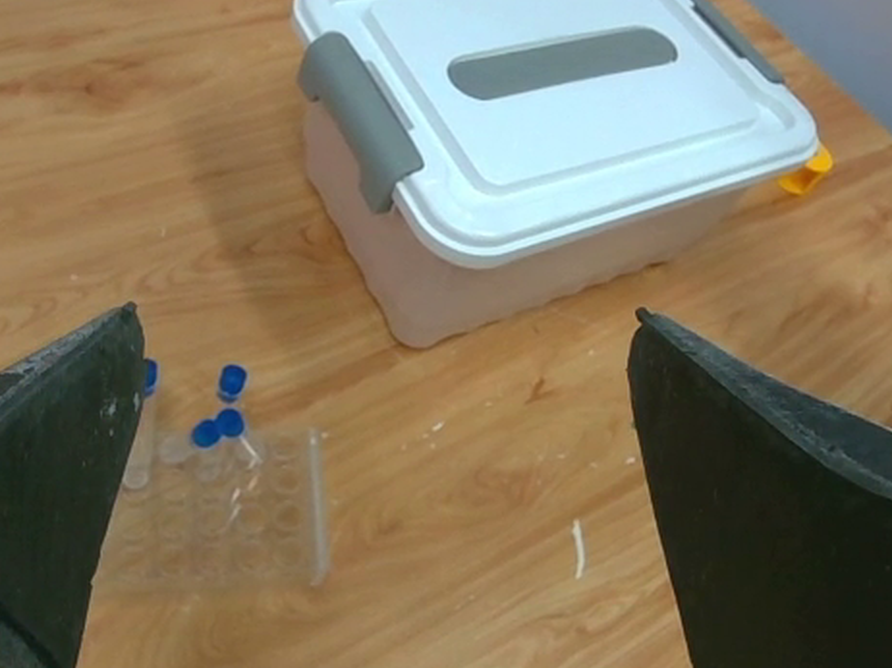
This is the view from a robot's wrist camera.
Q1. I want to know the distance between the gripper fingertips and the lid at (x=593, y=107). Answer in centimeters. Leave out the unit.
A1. 36

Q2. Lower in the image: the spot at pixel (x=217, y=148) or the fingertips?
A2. the fingertips

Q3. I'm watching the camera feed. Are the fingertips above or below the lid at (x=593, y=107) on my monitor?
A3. below

